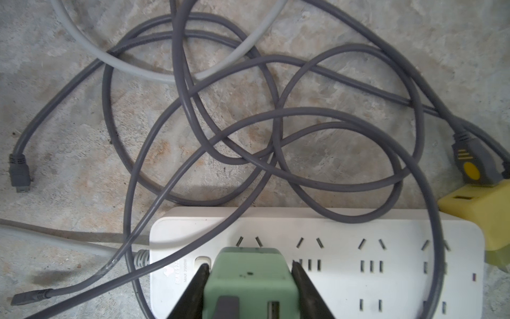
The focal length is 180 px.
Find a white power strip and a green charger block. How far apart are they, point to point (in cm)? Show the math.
White power strip: pixel (367, 264), depth ≈ 12.4 cm
Green charger block: pixel (250, 275), depth ≈ 7.9 cm
Difference in the image plane ≈ 8.4 cm
Depth difference = 12.4 - 7.9 = 4.5 cm
Total distance = √(difference in the image plane² + depth difference²) = √(8.4² + 4.5²) = 9.5 cm
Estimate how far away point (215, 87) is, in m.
0.153
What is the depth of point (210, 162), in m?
0.155
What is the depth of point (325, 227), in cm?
12.5
